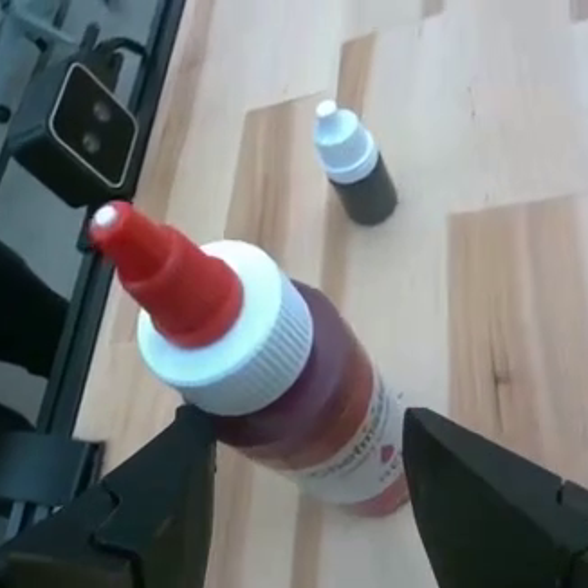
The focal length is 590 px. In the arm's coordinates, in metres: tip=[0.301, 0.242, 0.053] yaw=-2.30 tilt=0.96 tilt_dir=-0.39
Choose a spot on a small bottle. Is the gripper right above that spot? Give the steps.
Small bottle: pixel (246, 341)
Going straight down, the gripper lands at: (312, 431)
Offset right in the picture ≈ 0.000 m
Offset up in the picture ≈ 0.005 m
Picture right, in the arm's axes = (cos(yaw), sin(yaw)) = (cos(-2.30), sin(-2.30)) = (-0.666, -0.746)
Picture up, in the arm's axes = (-sin(yaw), cos(yaw)) = (0.746, -0.666)
Move = offset right · picture right + offset up · picture up = 0.000 · (-0.666, -0.746) + 0.005 · (0.746, -0.666) = (0.004, -0.003) m
New position = tip + move = (0.301, 0.242) + (0.004, -0.003) = (0.305, 0.239) m
Distance to move = √(0.004² + (-0.003)²) = 0.005 m
Lined up (within 0.02 m)? 0.005 < 0.02, so yes
